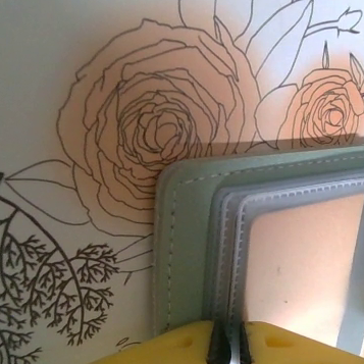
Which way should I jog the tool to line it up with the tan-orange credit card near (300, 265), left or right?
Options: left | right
right
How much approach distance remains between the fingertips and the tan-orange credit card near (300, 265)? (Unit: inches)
0.3 inches.
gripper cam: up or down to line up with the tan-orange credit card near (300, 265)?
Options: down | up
up
